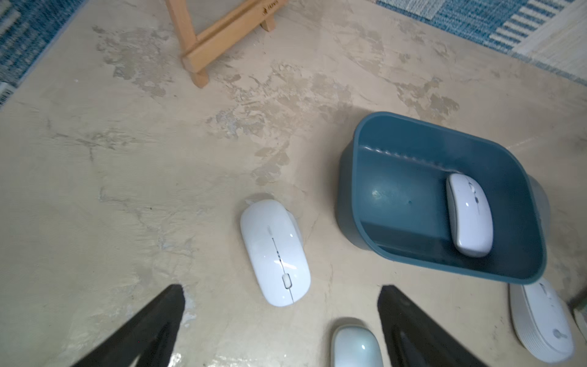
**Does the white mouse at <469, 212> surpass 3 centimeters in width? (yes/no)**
yes

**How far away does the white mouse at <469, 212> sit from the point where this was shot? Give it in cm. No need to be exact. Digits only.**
28

